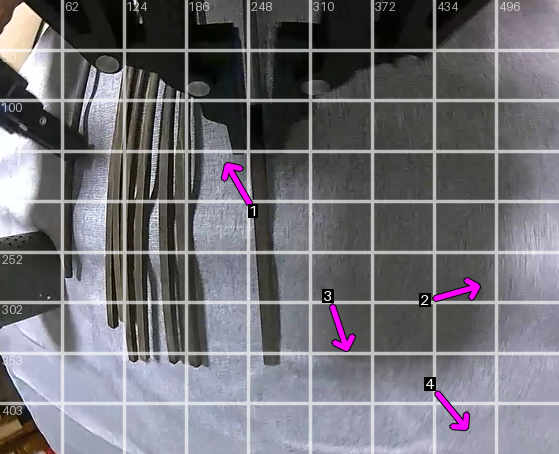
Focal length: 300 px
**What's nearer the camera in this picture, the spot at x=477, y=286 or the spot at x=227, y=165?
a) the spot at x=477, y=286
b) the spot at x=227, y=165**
a

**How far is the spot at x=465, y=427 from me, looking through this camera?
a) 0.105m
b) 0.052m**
a

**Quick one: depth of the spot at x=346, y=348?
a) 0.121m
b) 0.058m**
a

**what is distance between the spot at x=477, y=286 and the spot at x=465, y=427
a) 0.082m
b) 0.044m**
a

